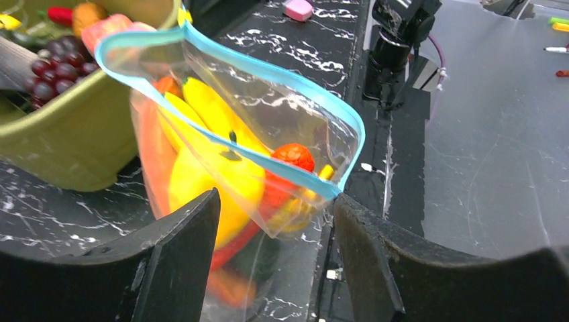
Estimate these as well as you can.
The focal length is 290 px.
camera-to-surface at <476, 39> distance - 0.582 meters
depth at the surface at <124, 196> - 0.392 meters
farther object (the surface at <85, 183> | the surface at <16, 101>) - the surface at <16, 101>
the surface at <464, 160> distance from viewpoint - 0.441 meters
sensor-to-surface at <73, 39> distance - 0.424 meters
